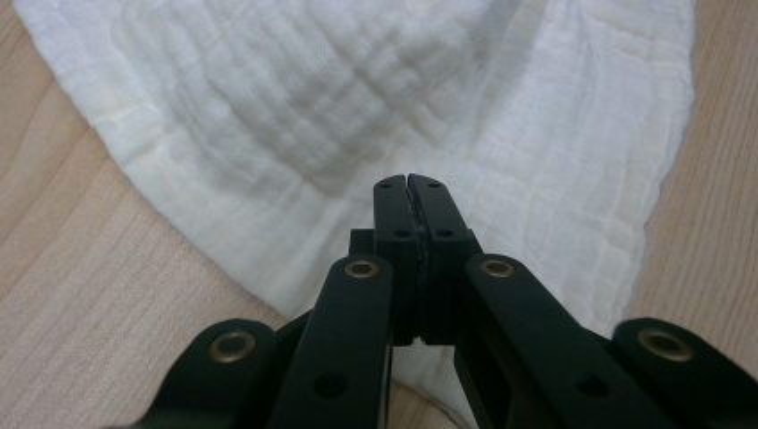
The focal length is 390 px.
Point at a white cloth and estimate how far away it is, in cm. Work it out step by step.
Position in the image: (261, 102)
Opposite edges: (122, 167), (669, 167)
Size in the image = 669 - 122 = 547 px
Actual size ≈ 16.9 cm
Depth = focal length × actual size / size in the image = 390 × 16.9 / 547 = 12.0 cm
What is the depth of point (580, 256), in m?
0.11
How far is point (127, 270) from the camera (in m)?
0.10
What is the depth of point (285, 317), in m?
0.10
